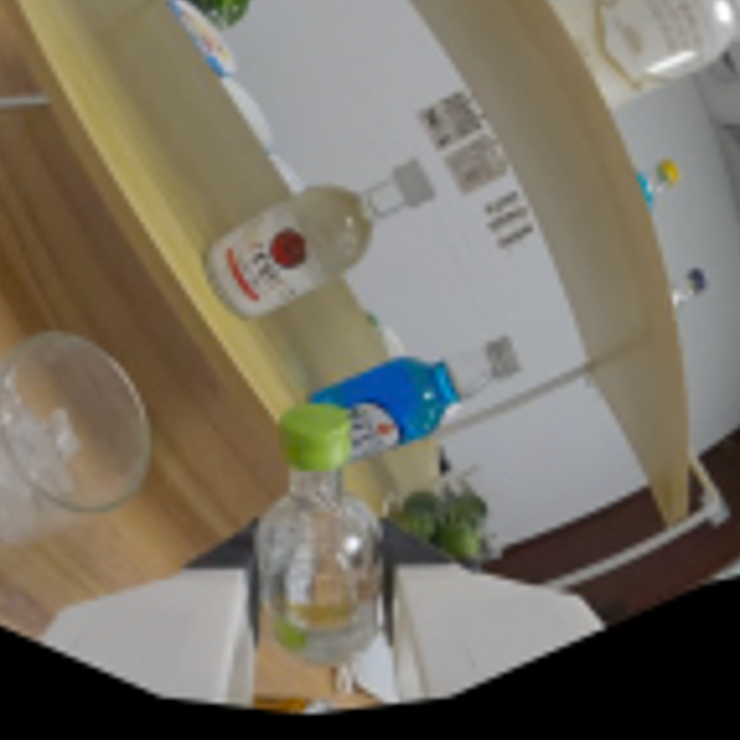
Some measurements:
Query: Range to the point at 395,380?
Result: ~201mm
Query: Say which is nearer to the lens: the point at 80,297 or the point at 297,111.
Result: the point at 80,297
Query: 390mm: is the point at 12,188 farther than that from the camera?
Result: nope
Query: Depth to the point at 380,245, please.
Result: ~1979mm
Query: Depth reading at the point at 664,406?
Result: ~177mm
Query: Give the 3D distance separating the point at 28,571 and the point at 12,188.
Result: ~275mm
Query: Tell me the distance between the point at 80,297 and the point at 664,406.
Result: ~380mm
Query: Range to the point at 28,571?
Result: ~178mm
